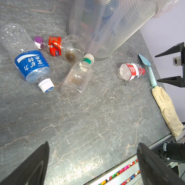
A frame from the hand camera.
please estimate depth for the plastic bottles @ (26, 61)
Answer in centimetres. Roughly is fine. The z-distance from the camera to the plastic bottles @ (26, 61) is 23 cm.
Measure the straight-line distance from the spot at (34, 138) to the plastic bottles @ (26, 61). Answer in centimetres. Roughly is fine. The estimated distance from the plastic bottles @ (26, 61) to the spot at (34, 138) is 16 cm.
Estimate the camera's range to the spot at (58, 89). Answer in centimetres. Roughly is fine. From where the picture was taken, the spot at (58, 89) is about 30 cm away.
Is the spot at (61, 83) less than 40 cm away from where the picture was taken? yes
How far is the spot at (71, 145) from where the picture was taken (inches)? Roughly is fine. Looking through the camera, the spot at (71, 145) is about 11 in away.
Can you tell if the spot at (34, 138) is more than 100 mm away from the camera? yes
